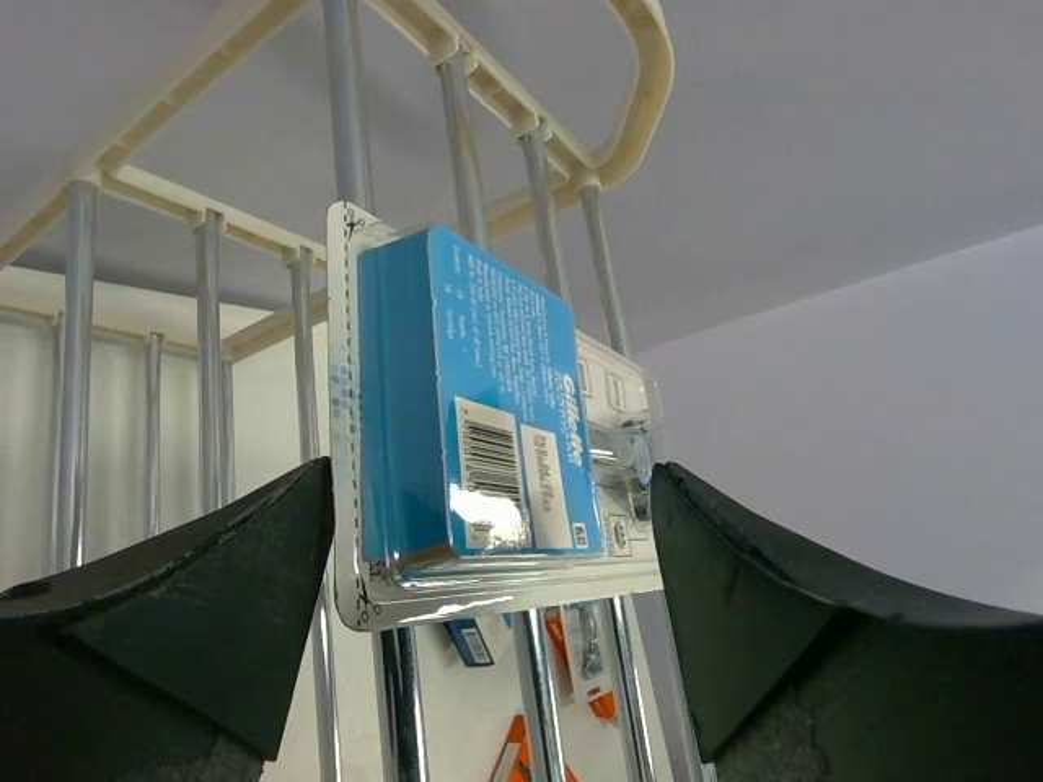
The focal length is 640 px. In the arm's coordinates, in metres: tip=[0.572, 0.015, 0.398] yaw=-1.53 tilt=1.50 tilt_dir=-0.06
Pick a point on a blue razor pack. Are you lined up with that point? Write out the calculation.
Blue razor pack: pixel (476, 448)
Spot straight below the gripper: (490, 474)
Gap right in the image ≈ -0.005 m
Gap up in the image ≈ 0.004 m
Image right, in the arm's axes = (cos(yaw), sin(yaw)) = (cos(-1.53), sin(-1.53)) = (0.041, -0.999)
Image up, in the arm's axes = (-sin(yaw), cos(yaw)) = (0.999, 0.041)
Move = gap right × image right + gap up × image up = -0.005 × (0.041, -0.999) + 0.004 × (0.999, 0.041) = (0.004, 0.005) m
Goal = tip + move = (0.572, 0.015) + (0.004, 0.005) = (0.576, 0.020) m
Length of the move = √(0.004² + 0.005²) = 0.006 m
Lined up (within 0.02 m)? 0.006 < 0.02, so yes
